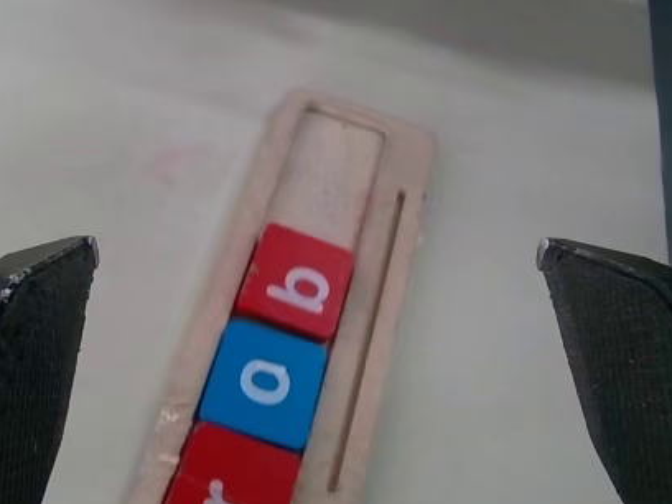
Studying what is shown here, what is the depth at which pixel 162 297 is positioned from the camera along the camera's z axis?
0.200 metres

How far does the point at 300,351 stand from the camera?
19.2cm

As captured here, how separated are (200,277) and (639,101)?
0.205m

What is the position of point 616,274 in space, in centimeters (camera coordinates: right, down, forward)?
(3.5, 0.3, 8.7)

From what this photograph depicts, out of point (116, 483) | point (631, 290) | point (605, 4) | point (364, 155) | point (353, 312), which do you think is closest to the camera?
point (631, 290)

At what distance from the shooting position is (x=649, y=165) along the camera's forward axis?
0.892 feet

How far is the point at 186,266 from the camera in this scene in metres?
0.206

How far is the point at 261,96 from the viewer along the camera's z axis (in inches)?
9.58

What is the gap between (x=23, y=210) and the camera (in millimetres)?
201

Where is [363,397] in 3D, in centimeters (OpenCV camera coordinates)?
(0.7, 4.2, 19.5)

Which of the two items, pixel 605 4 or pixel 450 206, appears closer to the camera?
pixel 450 206

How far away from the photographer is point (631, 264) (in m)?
0.088

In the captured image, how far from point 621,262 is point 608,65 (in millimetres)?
238

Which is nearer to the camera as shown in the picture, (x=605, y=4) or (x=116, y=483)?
(x=116, y=483)

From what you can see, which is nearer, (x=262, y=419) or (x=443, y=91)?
(x=262, y=419)

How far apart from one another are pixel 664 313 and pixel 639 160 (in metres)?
0.216

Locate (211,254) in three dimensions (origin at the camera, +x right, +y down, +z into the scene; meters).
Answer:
(-0.041, 0.001, 0.210)

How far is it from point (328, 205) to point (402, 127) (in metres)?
0.046

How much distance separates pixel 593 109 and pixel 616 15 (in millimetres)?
67

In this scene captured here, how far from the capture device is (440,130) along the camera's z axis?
0.253 m

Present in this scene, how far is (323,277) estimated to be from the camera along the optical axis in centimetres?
20.4

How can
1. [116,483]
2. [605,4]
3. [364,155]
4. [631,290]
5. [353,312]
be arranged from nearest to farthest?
[631,290]
[116,483]
[353,312]
[364,155]
[605,4]

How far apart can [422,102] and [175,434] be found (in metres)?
0.156
